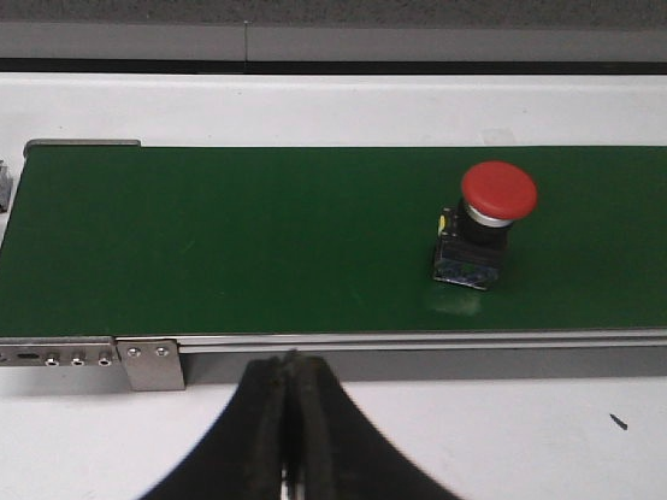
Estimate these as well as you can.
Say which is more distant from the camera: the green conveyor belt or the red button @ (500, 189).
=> The green conveyor belt.
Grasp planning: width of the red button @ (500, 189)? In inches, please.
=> Approx. 1.5 inches.
